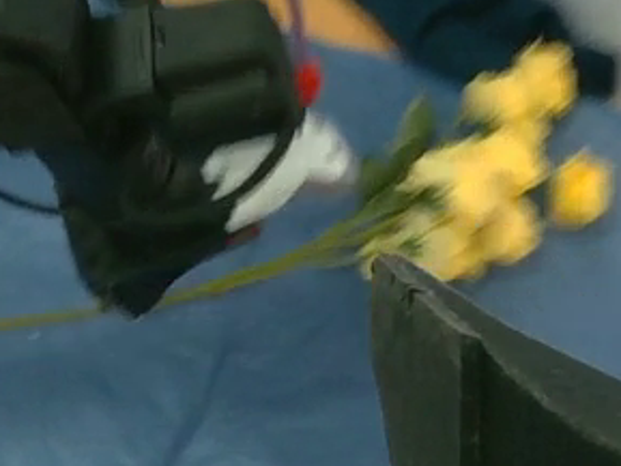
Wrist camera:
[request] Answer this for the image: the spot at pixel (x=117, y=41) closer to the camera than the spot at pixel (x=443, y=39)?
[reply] Yes
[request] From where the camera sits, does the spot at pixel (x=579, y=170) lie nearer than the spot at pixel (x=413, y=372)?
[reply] No
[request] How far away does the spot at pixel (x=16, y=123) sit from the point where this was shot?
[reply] 0.362 m
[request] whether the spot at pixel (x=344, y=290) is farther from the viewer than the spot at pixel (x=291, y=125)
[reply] Yes
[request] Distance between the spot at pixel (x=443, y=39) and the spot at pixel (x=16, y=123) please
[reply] 0.447 m
